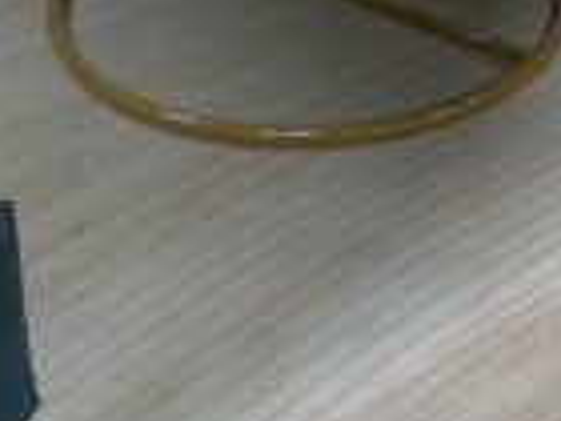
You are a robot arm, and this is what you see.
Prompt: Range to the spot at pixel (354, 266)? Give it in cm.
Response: 18.5 centimeters.

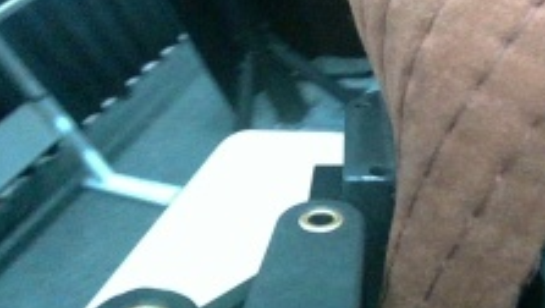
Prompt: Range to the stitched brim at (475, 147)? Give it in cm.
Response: 6.1 centimeters.

